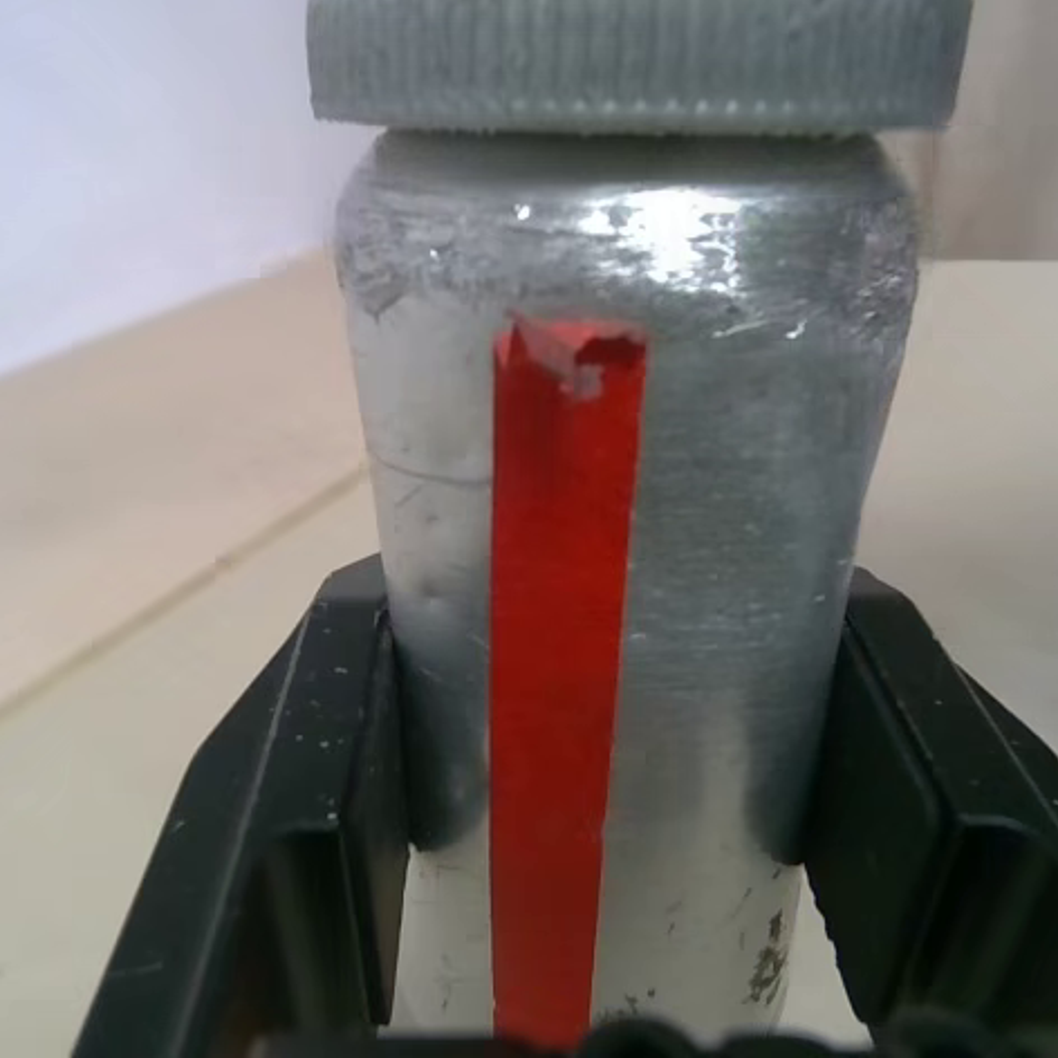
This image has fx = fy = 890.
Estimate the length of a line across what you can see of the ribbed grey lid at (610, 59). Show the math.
Physical size ≈ 4.4 cm
Opposite edges: (308, 59), (962, 59)
Size in the image = 962 - 308 = 654 px
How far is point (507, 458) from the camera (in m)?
0.057
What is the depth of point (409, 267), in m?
0.061
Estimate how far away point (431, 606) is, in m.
0.069
